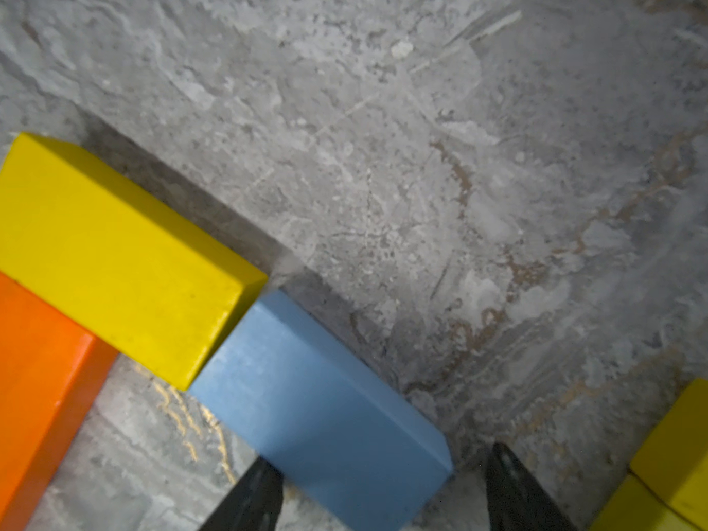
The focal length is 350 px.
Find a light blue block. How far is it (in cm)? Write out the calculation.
Pixel: (284, 384)
Edge pixels: (229, 336), (422, 505)
Size in pixels = √((422 − 229)² + (505 − 336)²) = 257 px
Physical size ≈ 5.9 cm
Distance = focal length × physical size / size in pixels = 350 × 5.9 / 257 = 8.0 cm
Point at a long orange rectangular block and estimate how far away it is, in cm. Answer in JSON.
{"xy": [27, 369], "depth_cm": 8.5}
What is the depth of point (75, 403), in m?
0.091
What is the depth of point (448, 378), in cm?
9.6
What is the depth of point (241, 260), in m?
0.090
